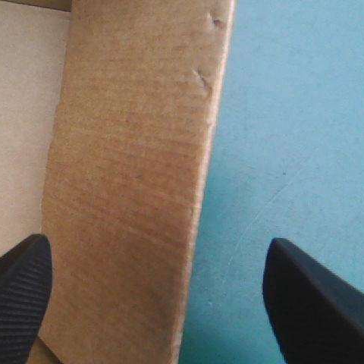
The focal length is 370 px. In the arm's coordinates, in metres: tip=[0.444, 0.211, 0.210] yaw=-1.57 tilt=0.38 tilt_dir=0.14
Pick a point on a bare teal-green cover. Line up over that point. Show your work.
Bare teal-green cover: pixel (306, 114)
Going straight down, the gripper lands at: (165, 217)
Error right in the picture ≈ 0.086 m
Error up in the picture ≈ 0.066 m
Picture right, in the arm's axes = (cos(yaw), sin(yaw)) = (cos(-1.57), sin(-1.57)) = (0.001, -1.000)
Picture up, in the arm's axes = (-sin(yaw), cos(yaw)) = (1.000, 0.001)
Move = error right × picture right + error up × picture up = 0.086 × (0.001, -1.000) + 0.066 × (1.000, 0.001) = (0.066, -0.086) m
Target = tip + move = (0.444, 0.211) + (0.066, -0.086) = (0.510, 0.125) m
Length of the move = √(0.066² + (-0.086)²) = 0.108 m
Lined up already (within 0.02 m)? 0.108 ≥ 0.02, so no
